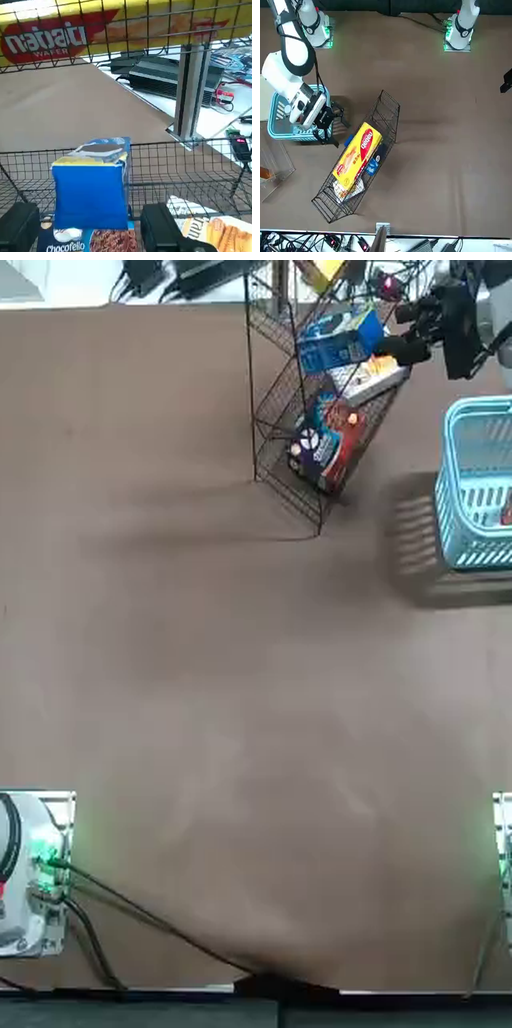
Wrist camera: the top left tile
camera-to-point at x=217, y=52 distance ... 833 mm
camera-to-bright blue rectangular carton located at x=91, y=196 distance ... 180 mm
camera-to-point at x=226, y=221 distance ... 384 mm
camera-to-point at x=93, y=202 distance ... 180 mm
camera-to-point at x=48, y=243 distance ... 359 mm
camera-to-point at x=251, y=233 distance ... 366 mm
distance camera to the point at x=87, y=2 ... 138 mm
